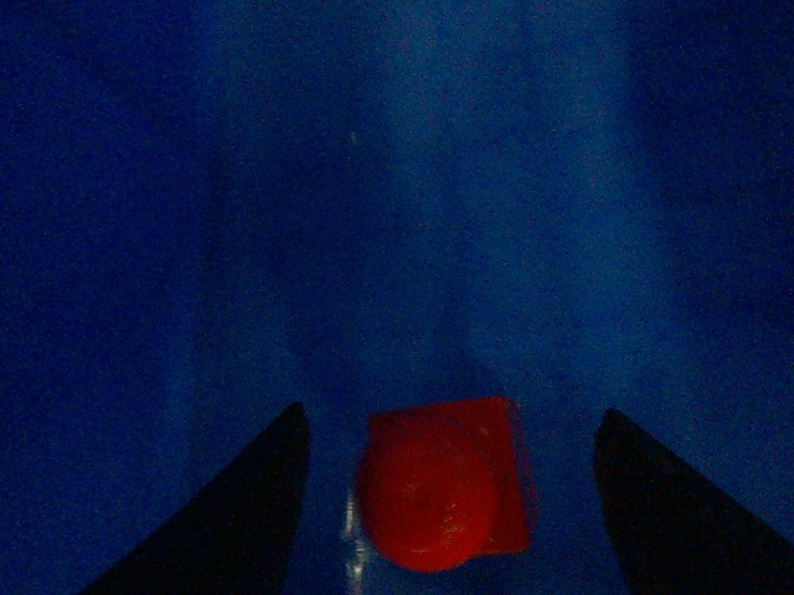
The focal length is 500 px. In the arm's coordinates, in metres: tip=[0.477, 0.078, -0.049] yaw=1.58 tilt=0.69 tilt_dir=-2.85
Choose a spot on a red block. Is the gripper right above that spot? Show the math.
Red block: at (441, 490)
Going straight down, the gripper lands at: (450, 419)
Gap right in the picture ≈ 0.000 m
Gap up in the picture ≈ -0.012 m
Picture right, in the arm's axes = (cos(yaw), sin(yaw)) = (cos(1.58), sin(1.58)) = (-0.009, 1.000)
Picture up, in the arm's axes = (-sin(yaw), cos(yaw)) = (-1.000, -0.009)
Move = gap right × picture right + gap up × picture up = 0.000 × (-0.009, 1.000) + (-0.012) × (-1.000, -0.009) = (0.012, 0.000) m
Target = tip + move = (0.477, 0.078) + (0.012, 0.000) = (0.489, 0.078) m
Distance to move = √(0.012² + 0.000²) = 0.012 m
Lined up (within 0.02 m)? 0.012 < 0.02, so yes
